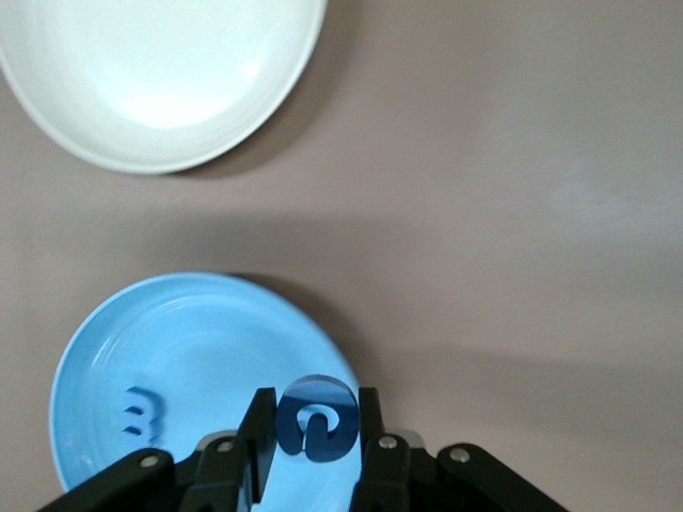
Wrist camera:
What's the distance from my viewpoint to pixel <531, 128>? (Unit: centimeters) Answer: 22.0 cm
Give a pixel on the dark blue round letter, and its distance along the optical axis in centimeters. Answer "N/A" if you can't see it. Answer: <316, 424>, 14.3 cm
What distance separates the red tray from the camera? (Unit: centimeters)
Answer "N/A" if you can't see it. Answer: N/A
